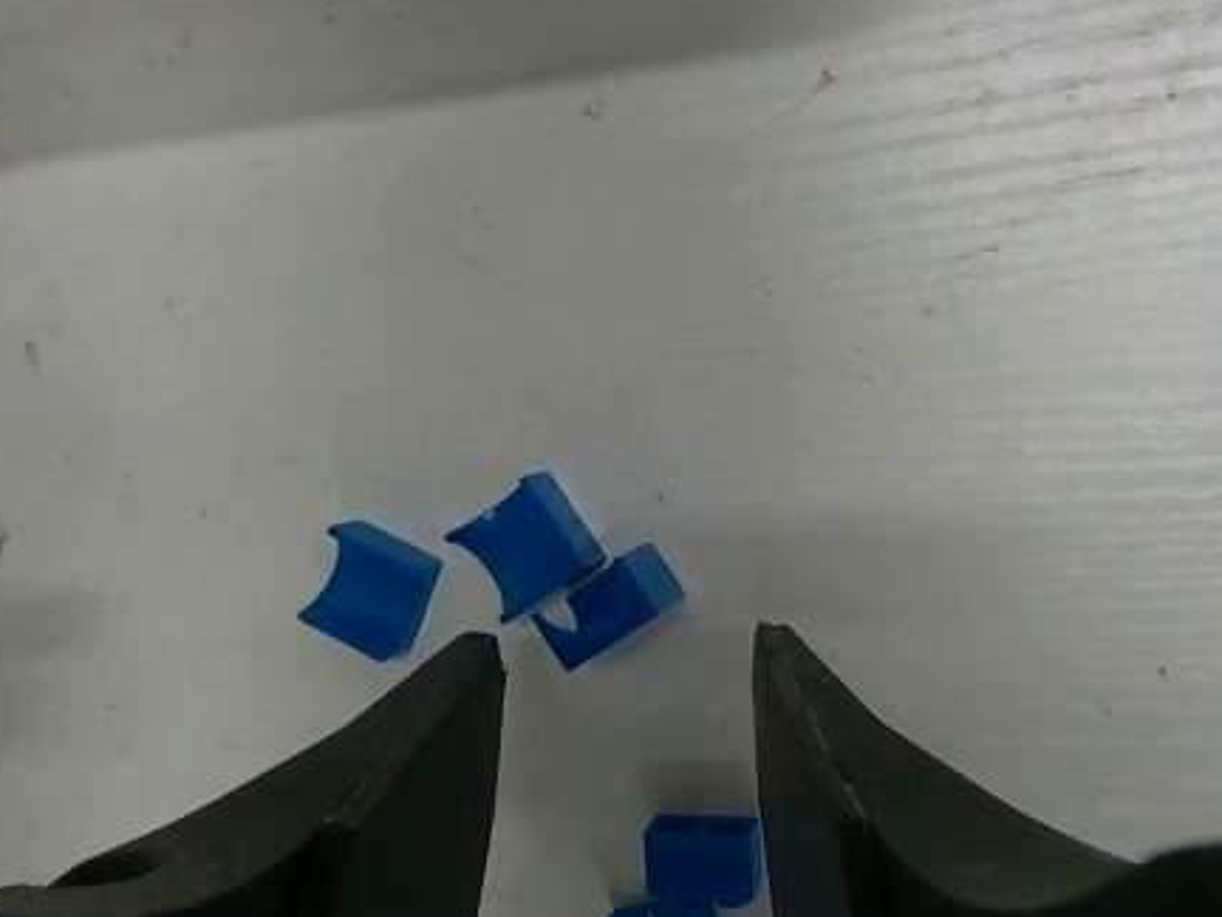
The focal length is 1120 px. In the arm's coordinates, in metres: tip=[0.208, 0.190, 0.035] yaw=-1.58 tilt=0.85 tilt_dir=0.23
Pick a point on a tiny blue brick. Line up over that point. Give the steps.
Tiny blue brick: at (700, 856)
Going straight down, the gripper lands at: (637, 646)
Gap right in the image: about 0.007 m
Gap up in the image: about -0.031 m
Image right, in the arm's axes = (cos(yaw), sin(yaw)) = (cos(-1.58), sin(-1.58)) = (-0.009, -1.000)
Image up, in the arm's axes = (-sin(yaw), cos(yaw)) = (1.000, -0.009)
Move = gap right * image right + gap up * image up = 0.007 * (-0.009, -1.000) + (-0.031) * (1.000, -0.009) = (-0.031, -0.007) m
New position = tip + move = (0.208, 0.190) + (-0.031, -0.007) = (0.177, 0.183) m
Length of the move = sqrt((-0.031)^2 + (-0.007)^2) = 0.032 m
Lined up to begin with (within 0.02 m)? 0.032 >= 0.02, so no
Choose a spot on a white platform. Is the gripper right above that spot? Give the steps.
White platform: at (1008, 239)
Going straight down, the gripper lands at: (637, 646)
Gap right in the image: about 0.050 m
Gap up in the image: about 0.053 m
Image right, in the arm's axes = (cos(yaw), sin(yaw)) = (cos(-1.58), sin(-1.58)) = (-0.009, -1.000)
Image up, in the arm's axes = (-sin(yaw), cos(yaw)) = (1.000, -0.009)
Move = gap right * image right + gap up * image up = 0.050 * (-0.009, -1.000) + 0.053 * (1.000, -0.009) = (0.053, -0.050) m
New position = tip + move = (0.208, 0.190) + (0.053, -0.050) = (0.261, 0.140) m
Length of the move = sqrt(0.053^2 + (-0.050)^2) = 0.073 m
Lined up (within 0.02 m)? 0.073 >= 0.02, so no
